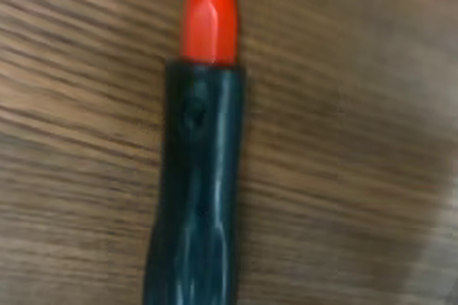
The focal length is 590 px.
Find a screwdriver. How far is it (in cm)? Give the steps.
Position in the image: (193, 253)
Edges: (165, 130), (242, 133)
Size in pixels = sqrt((242 - 165)^2 + (133 - 130)^2) = 77 px
Real size: about 1.7 cm
Distance = focal length * real size / size in pixels = 590 * 1.7 / 77 = 13.0 cm
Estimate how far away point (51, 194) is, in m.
0.14
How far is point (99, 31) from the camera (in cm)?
12.8
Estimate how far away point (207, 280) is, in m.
0.14
